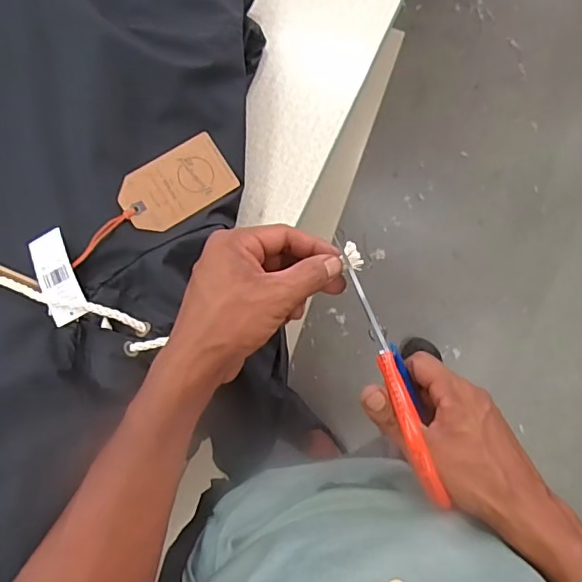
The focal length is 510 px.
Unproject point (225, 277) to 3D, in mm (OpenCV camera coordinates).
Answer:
(-41, -8, 317)

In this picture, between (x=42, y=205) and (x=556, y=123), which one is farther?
(x=556, y=123)

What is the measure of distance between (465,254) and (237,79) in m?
0.951

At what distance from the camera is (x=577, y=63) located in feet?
4.197

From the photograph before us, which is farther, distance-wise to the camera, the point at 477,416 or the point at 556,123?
the point at 556,123

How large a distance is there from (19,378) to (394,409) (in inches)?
12.35

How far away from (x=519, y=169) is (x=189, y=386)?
48.11 inches

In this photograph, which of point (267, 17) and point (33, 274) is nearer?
point (33, 274)

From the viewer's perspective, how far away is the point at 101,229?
1.463ft

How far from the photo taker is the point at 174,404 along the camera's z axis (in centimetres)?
29.3

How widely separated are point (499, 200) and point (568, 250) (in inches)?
8.09

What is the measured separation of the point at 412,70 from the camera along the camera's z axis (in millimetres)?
1301

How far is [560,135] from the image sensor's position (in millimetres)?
1275

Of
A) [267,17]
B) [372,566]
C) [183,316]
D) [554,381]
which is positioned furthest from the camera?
[554,381]

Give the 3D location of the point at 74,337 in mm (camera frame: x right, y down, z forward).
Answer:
(-184, 40, 437)

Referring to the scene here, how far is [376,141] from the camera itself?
4.197 feet

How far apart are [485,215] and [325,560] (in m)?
1.165

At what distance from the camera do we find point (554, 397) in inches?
47.95

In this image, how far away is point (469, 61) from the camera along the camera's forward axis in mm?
1303

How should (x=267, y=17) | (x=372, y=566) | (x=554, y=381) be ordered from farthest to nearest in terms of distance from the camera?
(x=554, y=381)
(x=267, y=17)
(x=372, y=566)

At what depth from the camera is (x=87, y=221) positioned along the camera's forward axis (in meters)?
0.446

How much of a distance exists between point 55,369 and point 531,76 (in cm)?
131.6

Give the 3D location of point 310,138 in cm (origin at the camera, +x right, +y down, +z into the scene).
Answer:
(2.0, -15.2, 51.2)
